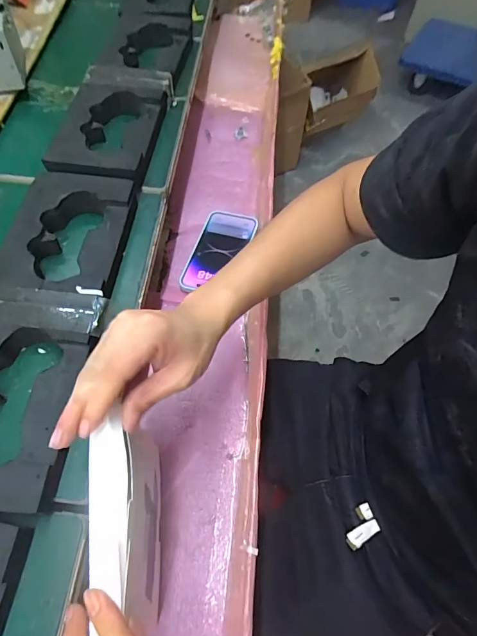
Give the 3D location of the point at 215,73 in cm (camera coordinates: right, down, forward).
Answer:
(-5.8, -50.7, 86.5)

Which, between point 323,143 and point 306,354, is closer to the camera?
point 306,354

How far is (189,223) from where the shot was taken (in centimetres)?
62.8

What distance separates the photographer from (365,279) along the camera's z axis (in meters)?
1.410

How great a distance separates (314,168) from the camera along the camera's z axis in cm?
186.8

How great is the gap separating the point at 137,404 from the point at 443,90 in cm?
253.7

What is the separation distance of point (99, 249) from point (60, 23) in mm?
632

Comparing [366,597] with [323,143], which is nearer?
[366,597]

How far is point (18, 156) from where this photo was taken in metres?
0.559

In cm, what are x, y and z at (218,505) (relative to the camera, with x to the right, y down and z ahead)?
(-2.3, 21.0, 38.6)

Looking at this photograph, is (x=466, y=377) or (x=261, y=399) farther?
(x=261, y=399)

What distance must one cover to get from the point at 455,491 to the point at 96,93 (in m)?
0.672

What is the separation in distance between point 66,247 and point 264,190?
358mm

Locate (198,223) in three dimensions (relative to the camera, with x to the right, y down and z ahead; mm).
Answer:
(-71, -148, 630)

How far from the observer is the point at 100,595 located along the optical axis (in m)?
0.195

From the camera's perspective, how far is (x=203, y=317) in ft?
1.057

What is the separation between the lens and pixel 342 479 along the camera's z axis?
43.1 cm

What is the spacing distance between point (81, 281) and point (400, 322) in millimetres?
1226

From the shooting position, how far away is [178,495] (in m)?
0.390

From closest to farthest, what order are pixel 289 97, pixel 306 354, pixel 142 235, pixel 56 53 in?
1. pixel 142 235
2. pixel 56 53
3. pixel 306 354
4. pixel 289 97

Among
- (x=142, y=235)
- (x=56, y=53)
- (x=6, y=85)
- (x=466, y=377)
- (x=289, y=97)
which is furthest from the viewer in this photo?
(x=289, y=97)

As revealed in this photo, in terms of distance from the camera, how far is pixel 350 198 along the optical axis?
40.2 cm

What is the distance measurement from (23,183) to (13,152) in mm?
82
